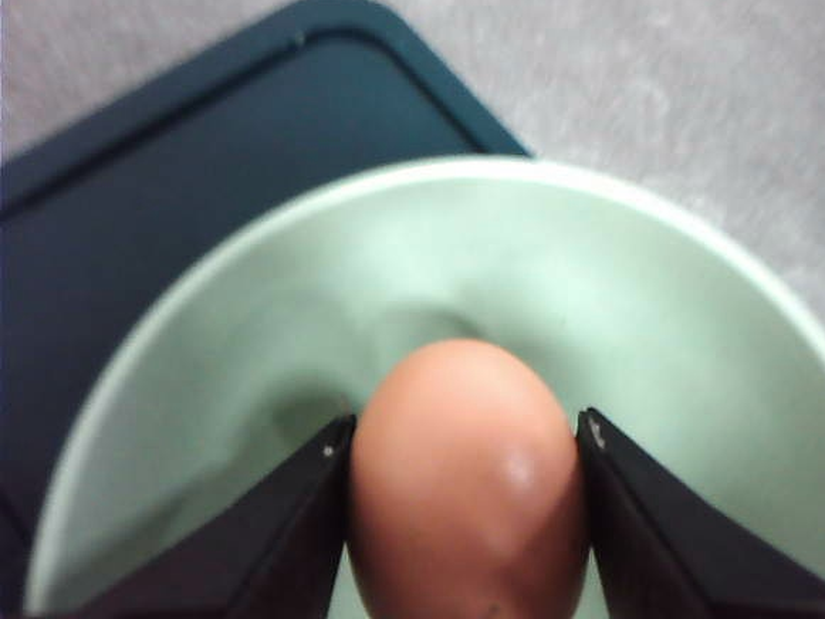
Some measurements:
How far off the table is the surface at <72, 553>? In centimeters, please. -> 5.8
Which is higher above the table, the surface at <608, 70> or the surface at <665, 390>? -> surface at <665, 390>
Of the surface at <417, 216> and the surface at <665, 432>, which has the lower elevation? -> surface at <665, 432>
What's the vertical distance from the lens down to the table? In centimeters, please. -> 17.0
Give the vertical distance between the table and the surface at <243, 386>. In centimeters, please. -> 3.8
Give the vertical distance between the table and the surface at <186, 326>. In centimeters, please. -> 5.8
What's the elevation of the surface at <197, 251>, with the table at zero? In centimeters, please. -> 0.0
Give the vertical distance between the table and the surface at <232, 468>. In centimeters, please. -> 3.1
